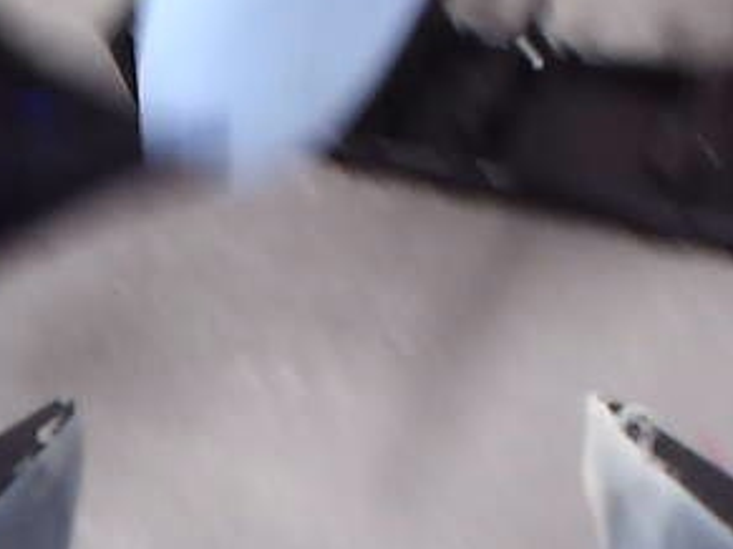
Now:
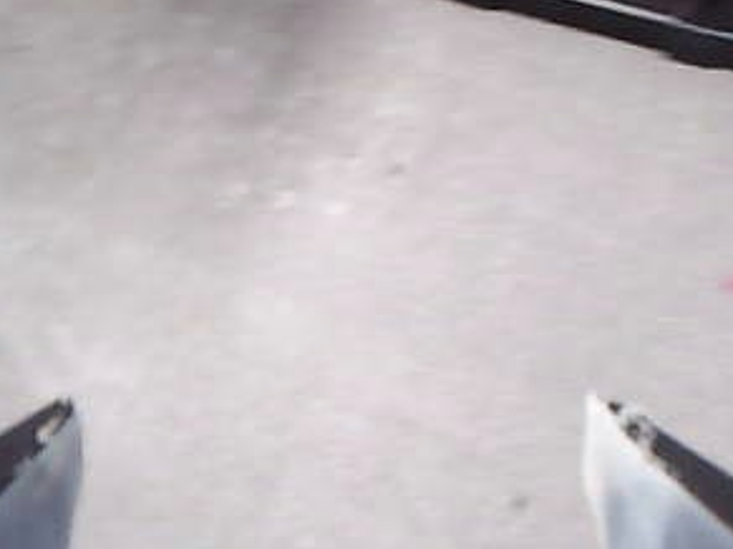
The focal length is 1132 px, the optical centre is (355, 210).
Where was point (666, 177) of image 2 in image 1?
[647, 354]
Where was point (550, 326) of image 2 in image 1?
[545, 497]
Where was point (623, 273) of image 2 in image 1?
hidden
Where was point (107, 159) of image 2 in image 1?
[128, 348]
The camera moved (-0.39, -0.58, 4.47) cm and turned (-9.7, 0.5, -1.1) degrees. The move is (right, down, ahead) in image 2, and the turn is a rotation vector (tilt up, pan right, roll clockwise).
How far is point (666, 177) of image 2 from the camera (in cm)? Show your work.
Same point in image 1: (647, 354)
Lens distortion: small
Corrected for the turn = (647, 354) rotated by (9.7, -0.5, 1.1) degrees = (633, 167)
Parallax in x = 633 - 666 = -33 px
Pixels from centre = 633 - 355 = 278 px
Depth = (focal length × move right - pixels from centre × move ahead) / parallax = (1132 × (-0.39) - 278 × 4.47) / (-33) = (-441.48 - 1242.66) / (-33) = -1684.14 / (-33) = 51.0 cm
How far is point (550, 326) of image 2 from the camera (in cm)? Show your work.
Same point in image 1: (545, 497)
Lens distortion: small
Corrected for the turn = (545, 497) rotated by (9.7, -0.5, 1.1) degrees = (526, 303)
Parallax in x = 526 - 550 = -24 px
Pixels from centre = 526 - 355 = 171 px
Depth = (focal length × move right - pixels from centre × move ahead) / parallax = (1132 × (-0.39) - 171 × 4.47) / (-24) = (-441.48 - 764.37) / (-24) = -1205.85 / (-24) = 50.2 cm
